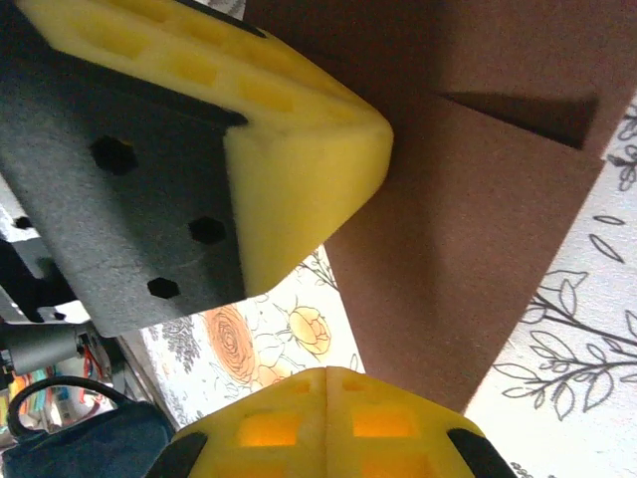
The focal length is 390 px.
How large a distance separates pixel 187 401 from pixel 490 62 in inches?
8.97

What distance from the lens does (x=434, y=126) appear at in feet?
0.251

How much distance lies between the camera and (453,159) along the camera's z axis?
0.075 metres

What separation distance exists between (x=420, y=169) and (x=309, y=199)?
28 millimetres

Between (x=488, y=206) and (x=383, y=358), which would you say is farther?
(x=383, y=358)

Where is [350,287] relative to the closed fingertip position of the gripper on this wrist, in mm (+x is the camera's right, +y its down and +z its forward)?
(7, -23, 11)

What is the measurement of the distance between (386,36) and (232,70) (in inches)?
1.38

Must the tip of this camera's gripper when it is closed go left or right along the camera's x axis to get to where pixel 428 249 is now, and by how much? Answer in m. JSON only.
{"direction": "right", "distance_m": 0.022}

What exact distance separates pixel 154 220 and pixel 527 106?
63 mm

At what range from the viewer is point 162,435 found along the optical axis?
25.4cm

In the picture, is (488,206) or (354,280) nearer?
(488,206)

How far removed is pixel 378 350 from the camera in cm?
10.1

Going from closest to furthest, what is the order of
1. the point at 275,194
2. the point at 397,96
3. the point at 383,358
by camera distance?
the point at 275,194 → the point at 397,96 → the point at 383,358

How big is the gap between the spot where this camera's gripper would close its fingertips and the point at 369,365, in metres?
0.017

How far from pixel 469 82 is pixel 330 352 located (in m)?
0.081

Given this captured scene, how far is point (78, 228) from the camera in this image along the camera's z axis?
0.060m

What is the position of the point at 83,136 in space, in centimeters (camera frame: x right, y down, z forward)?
(-3.1, -1.3, 5.0)

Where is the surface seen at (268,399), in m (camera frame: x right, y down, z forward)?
(-0.010, 0.031, 0.074)

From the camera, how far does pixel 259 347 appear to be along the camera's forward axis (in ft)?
0.484

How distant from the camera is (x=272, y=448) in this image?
0.059 m

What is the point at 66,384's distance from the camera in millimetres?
258

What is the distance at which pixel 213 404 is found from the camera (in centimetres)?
19.5

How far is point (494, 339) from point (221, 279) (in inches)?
2.15

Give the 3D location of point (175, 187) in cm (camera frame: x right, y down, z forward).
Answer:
(-2.1, -0.7, 5.7)

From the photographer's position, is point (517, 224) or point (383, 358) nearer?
point (517, 224)

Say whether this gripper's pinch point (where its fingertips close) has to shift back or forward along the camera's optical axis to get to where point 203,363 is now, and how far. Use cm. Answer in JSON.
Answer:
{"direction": "forward", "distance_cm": 9.9}

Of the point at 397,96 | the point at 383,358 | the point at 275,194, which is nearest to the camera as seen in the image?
the point at 275,194
